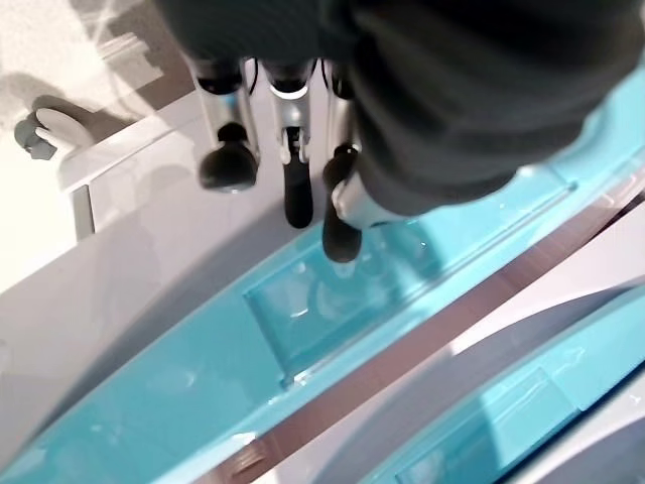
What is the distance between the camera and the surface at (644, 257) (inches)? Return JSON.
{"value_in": 5.8}
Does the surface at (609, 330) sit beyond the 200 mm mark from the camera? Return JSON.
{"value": false}
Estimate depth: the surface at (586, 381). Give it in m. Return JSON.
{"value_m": 0.136}
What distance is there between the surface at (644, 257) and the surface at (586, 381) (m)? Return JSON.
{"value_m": 0.067}
